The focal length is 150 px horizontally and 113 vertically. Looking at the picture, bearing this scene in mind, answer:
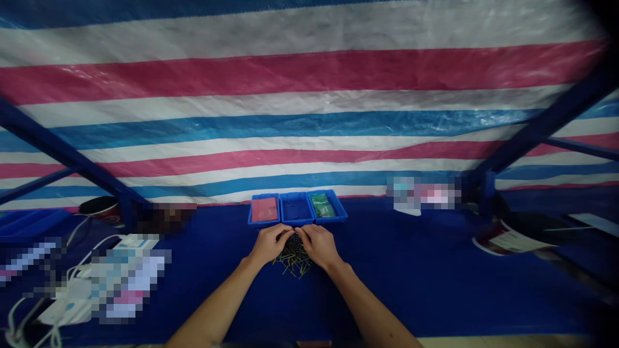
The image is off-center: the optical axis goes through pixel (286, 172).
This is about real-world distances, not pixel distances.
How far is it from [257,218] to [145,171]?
38.9 cm

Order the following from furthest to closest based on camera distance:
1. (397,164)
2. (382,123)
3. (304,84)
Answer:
(397,164)
(382,123)
(304,84)

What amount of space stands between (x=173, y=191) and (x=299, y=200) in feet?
1.44

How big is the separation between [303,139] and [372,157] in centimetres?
22.5

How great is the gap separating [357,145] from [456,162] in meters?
0.33

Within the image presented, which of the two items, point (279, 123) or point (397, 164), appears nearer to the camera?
point (279, 123)

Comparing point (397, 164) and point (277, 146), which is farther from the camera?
point (397, 164)

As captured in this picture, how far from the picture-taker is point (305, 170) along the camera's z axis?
1.685 feet

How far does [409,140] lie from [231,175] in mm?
526

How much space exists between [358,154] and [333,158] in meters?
0.07

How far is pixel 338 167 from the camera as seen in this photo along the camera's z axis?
50.8cm

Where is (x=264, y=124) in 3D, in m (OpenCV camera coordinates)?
(-0.057, -0.165, 0.388)

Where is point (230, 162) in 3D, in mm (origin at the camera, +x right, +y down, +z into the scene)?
(-179, -45, 485)

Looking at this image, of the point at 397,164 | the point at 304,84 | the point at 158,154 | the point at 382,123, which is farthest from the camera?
the point at 397,164

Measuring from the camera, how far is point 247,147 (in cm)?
45.2

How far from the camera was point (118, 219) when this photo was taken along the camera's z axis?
54.9cm

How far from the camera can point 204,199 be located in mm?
566

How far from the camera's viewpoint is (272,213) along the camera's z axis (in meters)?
0.48

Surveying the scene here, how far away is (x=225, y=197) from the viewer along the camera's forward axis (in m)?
0.56

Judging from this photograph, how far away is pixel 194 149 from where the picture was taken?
1.433ft

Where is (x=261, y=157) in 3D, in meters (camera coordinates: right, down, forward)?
(-0.080, -0.069, 0.483)

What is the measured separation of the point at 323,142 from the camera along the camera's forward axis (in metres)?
0.42
